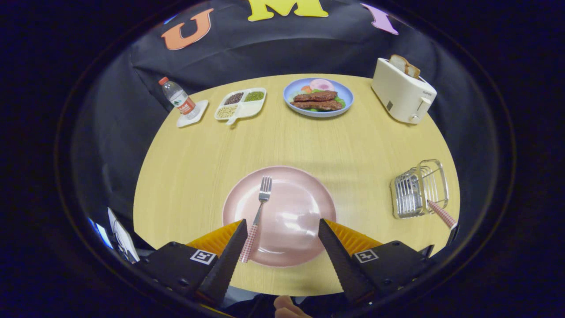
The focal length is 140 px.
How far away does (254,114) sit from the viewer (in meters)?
0.37

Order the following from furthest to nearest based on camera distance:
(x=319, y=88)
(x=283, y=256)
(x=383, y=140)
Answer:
(x=319, y=88) > (x=383, y=140) > (x=283, y=256)

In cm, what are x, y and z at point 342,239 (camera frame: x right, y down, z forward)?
(4.7, 7.4, 9.6)

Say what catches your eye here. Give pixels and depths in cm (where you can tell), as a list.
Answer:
- wire cutlery holder (418,189)
- red-checked handle (250,241): 20.5 cm

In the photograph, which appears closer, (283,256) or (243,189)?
(283,256)

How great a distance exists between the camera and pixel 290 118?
0.36 metres

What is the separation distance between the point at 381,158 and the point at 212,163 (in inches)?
16.22

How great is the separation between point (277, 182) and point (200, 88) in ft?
2.62

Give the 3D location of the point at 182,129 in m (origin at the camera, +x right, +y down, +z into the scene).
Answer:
(-0.395, -0.142, 0.417)

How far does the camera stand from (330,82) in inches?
15.56

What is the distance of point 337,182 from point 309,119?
201mm

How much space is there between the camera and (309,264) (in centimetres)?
19.1

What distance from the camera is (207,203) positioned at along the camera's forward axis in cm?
27.6

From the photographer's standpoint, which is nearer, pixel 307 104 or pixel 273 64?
pixel 307 104

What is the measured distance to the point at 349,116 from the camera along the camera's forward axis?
346mm

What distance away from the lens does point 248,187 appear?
0.27m

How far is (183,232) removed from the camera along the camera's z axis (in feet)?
0.79

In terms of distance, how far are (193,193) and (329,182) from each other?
321mm
